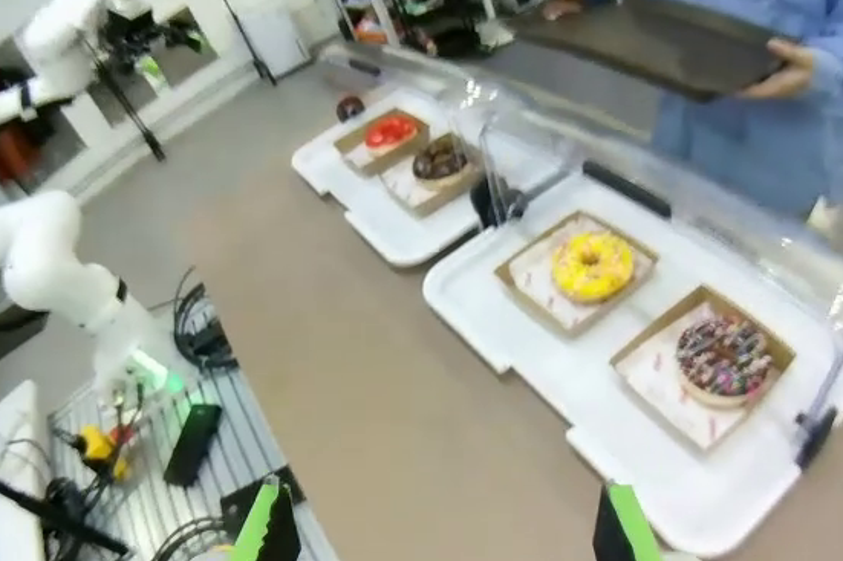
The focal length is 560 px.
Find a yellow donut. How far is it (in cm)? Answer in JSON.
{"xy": [592, 265], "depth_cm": 60.2}
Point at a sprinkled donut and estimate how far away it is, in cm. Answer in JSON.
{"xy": [722, 352], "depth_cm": 46.1}
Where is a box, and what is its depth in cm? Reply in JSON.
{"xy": [647, 367], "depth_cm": 51.3}
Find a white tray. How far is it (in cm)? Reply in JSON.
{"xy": [706, 502], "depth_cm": 41.6}
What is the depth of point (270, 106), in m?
3.42
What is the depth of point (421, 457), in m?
0.55
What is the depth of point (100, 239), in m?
3.11
